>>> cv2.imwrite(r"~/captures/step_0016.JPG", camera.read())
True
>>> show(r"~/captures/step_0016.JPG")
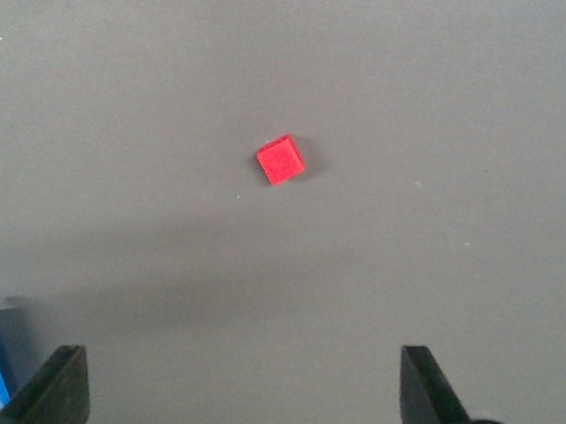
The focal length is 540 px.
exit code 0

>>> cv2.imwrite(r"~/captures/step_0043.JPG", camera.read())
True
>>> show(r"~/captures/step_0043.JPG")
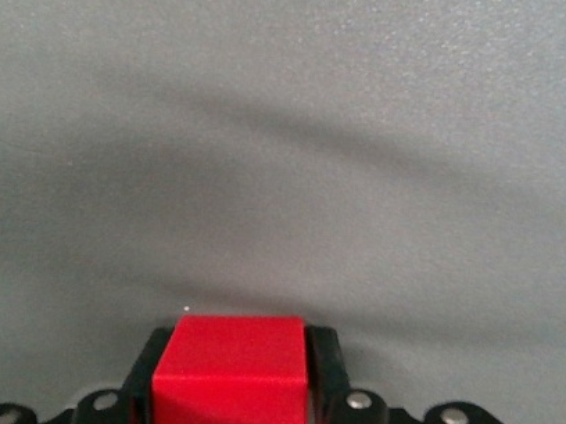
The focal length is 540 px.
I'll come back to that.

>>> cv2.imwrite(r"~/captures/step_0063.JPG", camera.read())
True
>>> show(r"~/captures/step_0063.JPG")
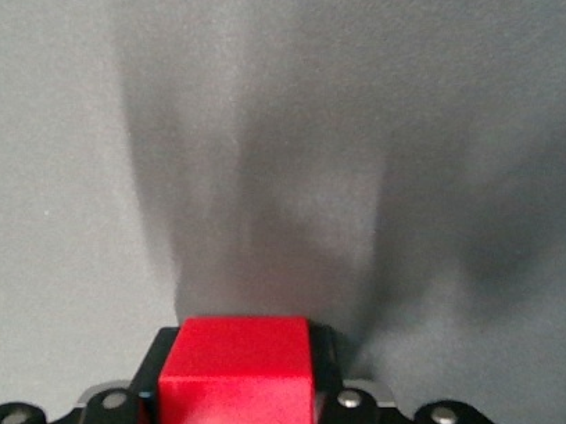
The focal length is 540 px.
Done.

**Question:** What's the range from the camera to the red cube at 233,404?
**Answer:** 12.5 cm

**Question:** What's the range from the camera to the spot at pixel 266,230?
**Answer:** 14.6 cm

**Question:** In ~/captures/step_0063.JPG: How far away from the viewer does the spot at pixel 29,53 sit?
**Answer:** 13.5 cm

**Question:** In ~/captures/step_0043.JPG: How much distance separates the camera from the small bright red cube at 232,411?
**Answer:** 12.6 cm

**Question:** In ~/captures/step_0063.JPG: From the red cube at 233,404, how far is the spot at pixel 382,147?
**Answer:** 7.0 cm

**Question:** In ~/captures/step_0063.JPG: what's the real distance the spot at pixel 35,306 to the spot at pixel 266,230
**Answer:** 8.1 cm

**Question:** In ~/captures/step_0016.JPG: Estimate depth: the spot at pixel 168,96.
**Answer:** 54.7 cm

